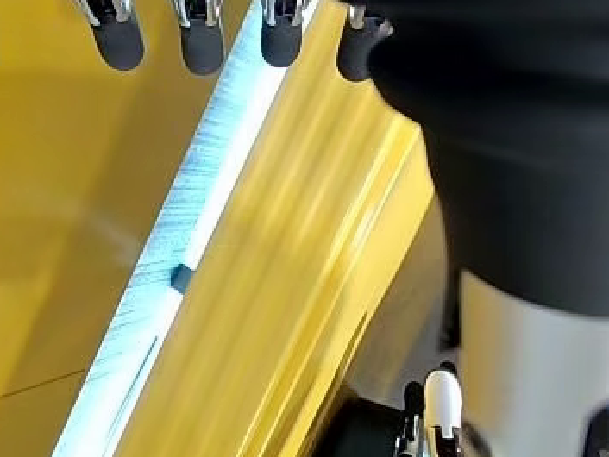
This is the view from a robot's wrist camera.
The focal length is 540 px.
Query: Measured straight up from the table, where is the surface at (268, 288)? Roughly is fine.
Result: It's 335 mm up.
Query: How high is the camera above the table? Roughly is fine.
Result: The camera is at 389 mm.
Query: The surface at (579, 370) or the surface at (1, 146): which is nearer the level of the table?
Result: The surface at (1, 146) is lower.
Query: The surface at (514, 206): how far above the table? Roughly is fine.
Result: It's 387 mm up.
